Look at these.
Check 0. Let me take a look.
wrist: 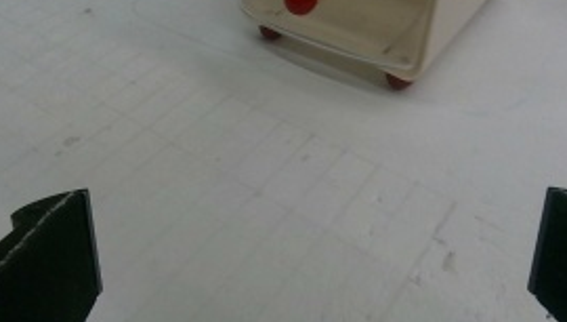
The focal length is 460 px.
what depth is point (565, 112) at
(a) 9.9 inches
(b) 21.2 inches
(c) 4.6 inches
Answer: a
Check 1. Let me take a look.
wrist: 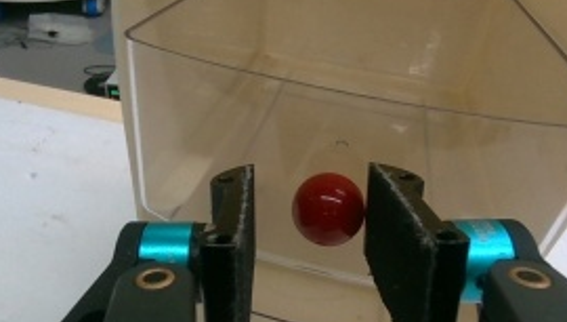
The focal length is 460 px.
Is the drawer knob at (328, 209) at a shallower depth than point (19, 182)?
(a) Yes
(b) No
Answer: a
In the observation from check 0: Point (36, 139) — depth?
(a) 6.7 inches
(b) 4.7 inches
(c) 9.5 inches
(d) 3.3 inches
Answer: c
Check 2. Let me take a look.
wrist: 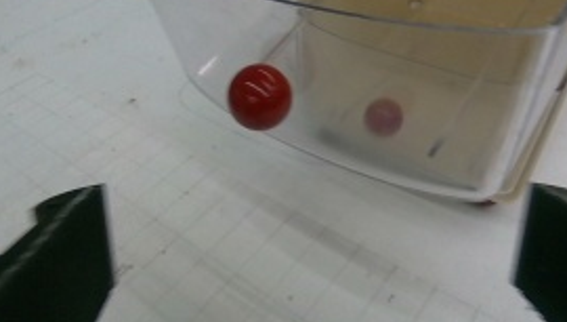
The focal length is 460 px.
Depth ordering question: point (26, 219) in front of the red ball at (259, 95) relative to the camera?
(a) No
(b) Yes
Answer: a
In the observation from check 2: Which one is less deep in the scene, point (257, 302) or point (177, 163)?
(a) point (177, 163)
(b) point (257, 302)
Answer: b
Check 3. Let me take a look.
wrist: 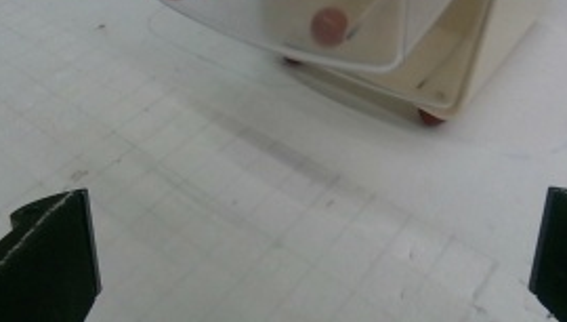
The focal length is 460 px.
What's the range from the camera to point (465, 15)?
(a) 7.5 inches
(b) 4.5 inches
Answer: a
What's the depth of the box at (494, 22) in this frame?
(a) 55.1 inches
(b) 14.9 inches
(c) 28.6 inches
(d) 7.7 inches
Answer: d
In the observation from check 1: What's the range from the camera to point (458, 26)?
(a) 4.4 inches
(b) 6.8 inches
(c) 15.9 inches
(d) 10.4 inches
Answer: d
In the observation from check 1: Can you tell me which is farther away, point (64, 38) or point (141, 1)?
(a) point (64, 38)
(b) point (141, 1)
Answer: a
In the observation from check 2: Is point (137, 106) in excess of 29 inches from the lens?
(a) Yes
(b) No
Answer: b
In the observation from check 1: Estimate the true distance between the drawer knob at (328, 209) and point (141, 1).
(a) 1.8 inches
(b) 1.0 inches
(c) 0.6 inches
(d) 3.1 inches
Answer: d
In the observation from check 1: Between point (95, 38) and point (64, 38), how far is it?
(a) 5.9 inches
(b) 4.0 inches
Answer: a
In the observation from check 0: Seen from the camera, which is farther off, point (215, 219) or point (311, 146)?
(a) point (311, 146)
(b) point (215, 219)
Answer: a
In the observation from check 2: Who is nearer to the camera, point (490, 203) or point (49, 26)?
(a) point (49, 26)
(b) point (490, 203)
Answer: b
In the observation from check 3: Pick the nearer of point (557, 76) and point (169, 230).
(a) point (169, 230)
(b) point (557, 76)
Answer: a
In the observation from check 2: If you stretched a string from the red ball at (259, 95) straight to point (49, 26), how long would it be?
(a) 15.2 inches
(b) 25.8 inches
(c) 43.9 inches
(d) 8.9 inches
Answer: a
